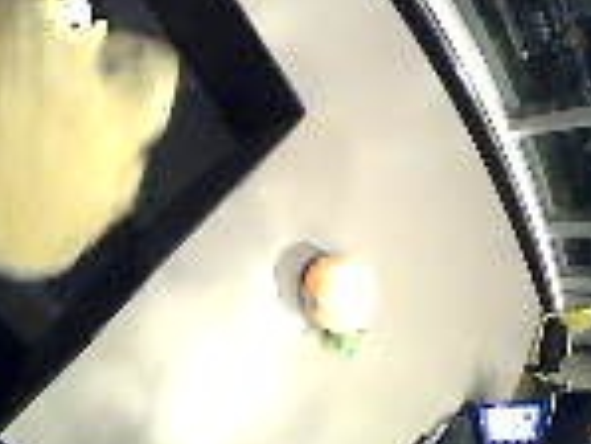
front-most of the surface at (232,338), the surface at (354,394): the surface at (232,338)
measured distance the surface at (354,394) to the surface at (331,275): 270 millimeters
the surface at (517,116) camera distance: 1684 millimeters
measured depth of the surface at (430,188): 570 millimeters
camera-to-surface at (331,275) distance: 362 millimeters
